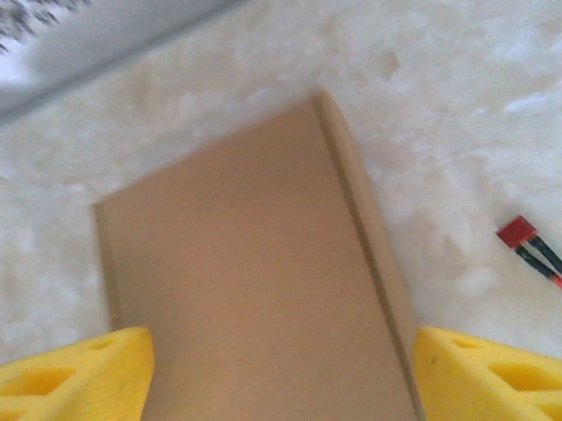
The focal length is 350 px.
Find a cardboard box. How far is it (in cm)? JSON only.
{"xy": [248, 252], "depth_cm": 16.3}
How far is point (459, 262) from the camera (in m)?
0.176
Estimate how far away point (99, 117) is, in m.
0.286
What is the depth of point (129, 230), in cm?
19.3
